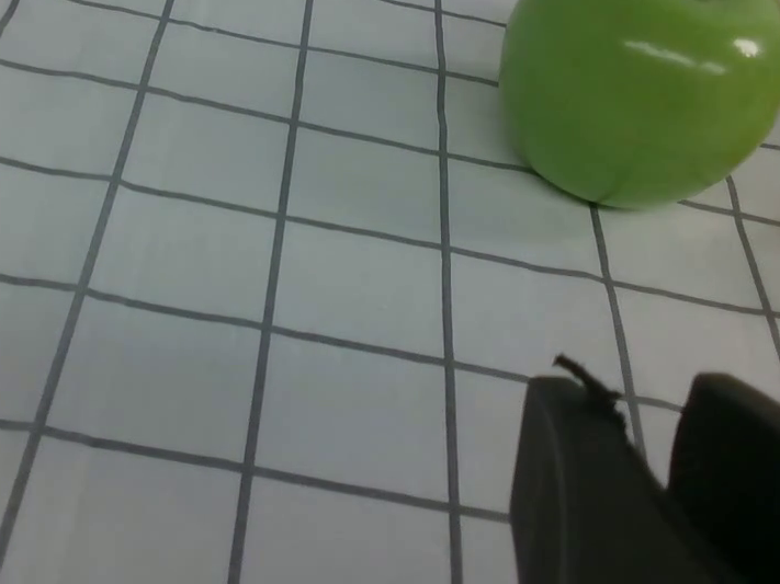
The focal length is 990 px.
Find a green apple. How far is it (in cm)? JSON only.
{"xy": [648, 45], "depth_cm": 25.9}
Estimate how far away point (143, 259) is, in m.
0.257
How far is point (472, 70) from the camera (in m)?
0.339
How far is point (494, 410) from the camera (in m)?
0.245
